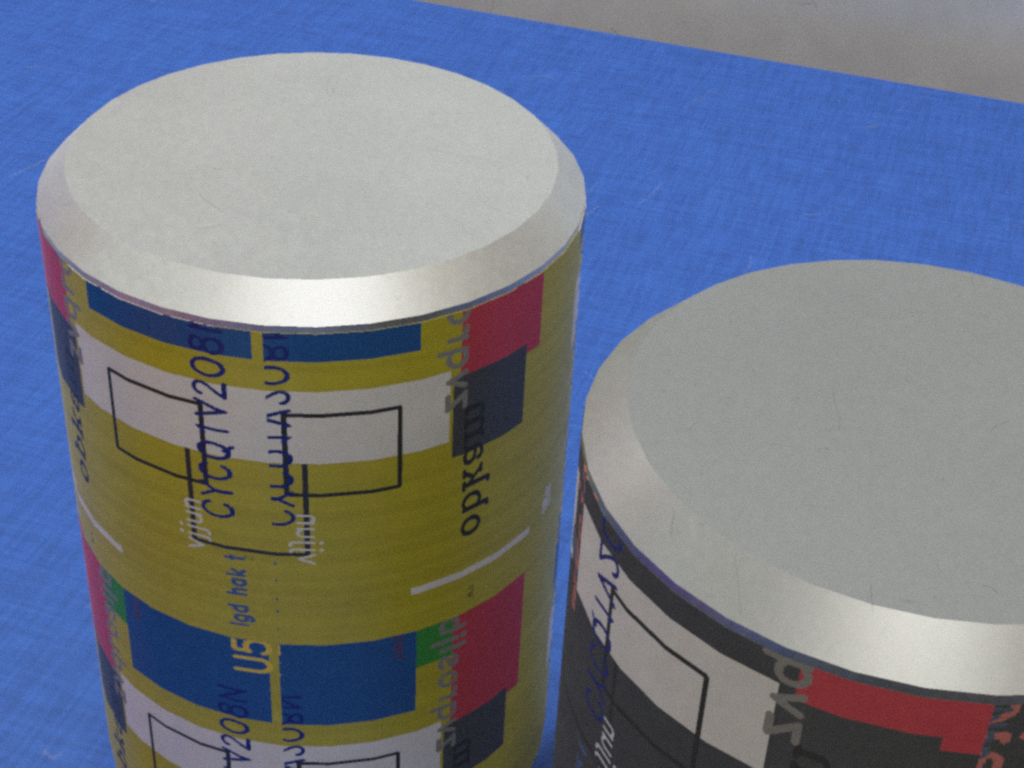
Q: Find the depth of the can @ (317, 409).
A. 0.201 m
B. 0.508 m
C. 0.320 m
D. 0.809 m
A: A
Q: the depth at point (921, 328)?
A. 0.304 m
B. 0.170 m
A: B
Q: Would you say point (901, 360) sits under 0.3 m away from the camera?
A. Yes
B. No
A: A
Q: Would you say point (219, 365) or point (475, 34) is farther from the camera?
A. point (219, 365)
B. point (475, 34)
A: B
Q: Which is farther from the spot the photo was taken from, point (272, 547) or point (851, 645)?
A. point (851, 645)
B. point (272, 547)
A: B
Q: does point (327, 311) sit further than 0.1 m away from the lens
A. Yes
B. No
A: A
Q: What's the as-the-crow-flies distance from point (475, 34) to the can @ (317, 409)?
A. 0.175 m
B. 0.351 m
A: B
